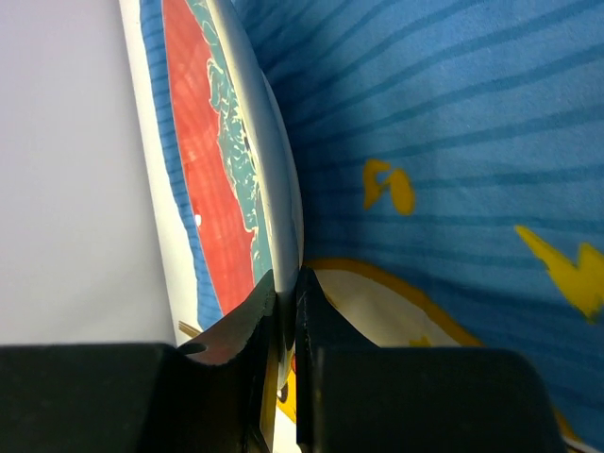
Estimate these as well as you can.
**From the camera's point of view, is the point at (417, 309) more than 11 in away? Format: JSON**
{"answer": false}

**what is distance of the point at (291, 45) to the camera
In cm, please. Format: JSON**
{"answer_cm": 17.4}

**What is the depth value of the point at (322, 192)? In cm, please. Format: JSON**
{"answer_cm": 17.5}

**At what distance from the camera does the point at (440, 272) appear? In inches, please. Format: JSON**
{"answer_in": 4.7}

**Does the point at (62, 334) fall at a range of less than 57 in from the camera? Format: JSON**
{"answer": true}

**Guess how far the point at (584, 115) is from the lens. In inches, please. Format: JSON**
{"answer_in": 3.0}

